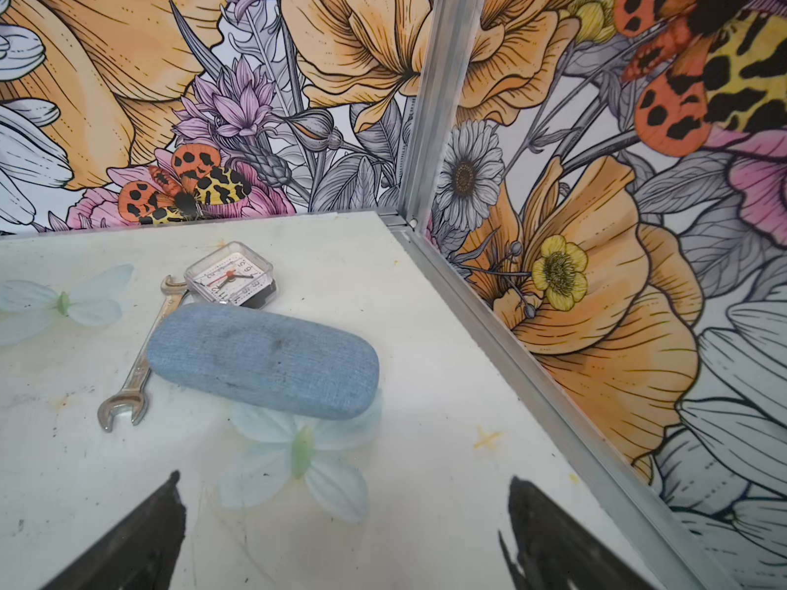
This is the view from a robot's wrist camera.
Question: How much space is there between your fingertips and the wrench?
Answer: approximately 19 centimetres

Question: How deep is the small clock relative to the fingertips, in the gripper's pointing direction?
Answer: approximately 20 centimetres

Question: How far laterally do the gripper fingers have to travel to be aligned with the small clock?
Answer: left by 9 centimetres

